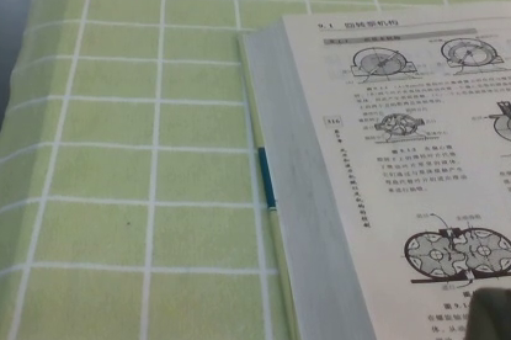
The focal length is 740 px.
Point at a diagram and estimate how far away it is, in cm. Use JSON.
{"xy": [374, 63], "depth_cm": 42.1}
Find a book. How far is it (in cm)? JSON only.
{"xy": [445, 147], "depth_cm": 36.0}
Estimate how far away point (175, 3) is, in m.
0.506
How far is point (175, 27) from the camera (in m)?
0.481
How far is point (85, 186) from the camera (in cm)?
35.6
